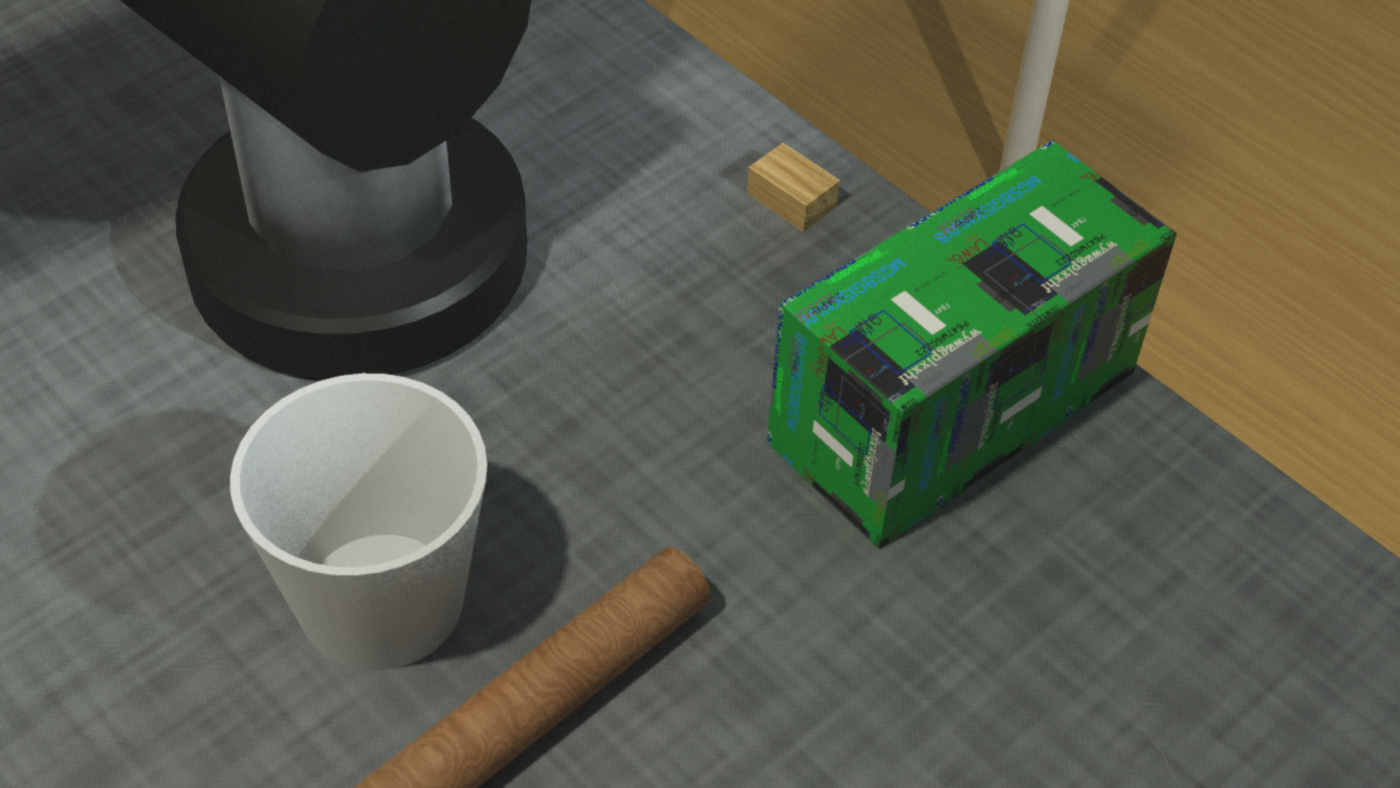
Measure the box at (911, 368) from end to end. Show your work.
Real size ≈ 16.3 cm
Edge pixels: (783, 458), (1143, 208)
Size in the image = √((1143 - 783)² + (458 - 208)²) = 438 px
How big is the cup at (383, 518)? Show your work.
Real size ≈ 9.9 cm
Edge pixels: (307, 386), (450, 633)
Size in the image = √((450 - 307)² + (633 - 386)²) = 285 px
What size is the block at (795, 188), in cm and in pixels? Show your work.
Real size ≈ 3.7 cm
Edge pixels: (756, 162), (829, 211)
Size in the image = √((829 - 756)² + (211 - 162)²) = 88 px
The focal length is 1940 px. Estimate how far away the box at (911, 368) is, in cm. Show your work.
Depth = focal length × real size / size in the image = 1940 × 16.3 / 438 = 72.2 cm
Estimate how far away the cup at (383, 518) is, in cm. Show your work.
Depth = focal length × real size / size in the image = 1940 × 9.9 / 285 = 67.4 cm
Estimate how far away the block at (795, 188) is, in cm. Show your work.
Depth = focal length × real size / size in the image = 1940 × 3.7 / 88 = 81.6 cm
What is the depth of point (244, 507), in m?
0.63
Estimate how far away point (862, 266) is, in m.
0.70
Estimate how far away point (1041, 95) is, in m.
1.67
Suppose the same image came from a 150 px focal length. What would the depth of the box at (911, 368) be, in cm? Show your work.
Depth = focal length × real size / size in the image = 150 × 16.3 / 438 = 5.6 cm
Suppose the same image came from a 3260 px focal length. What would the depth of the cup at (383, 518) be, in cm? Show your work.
Depth = focal length × real size / size in the image = 3260 × 9.9 / 285 = 113.2 cm
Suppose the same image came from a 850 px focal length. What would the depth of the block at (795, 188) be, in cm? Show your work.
Depth = focal length × real size / size in the image = 850 × 3.7 / 88 = 35.7 cm
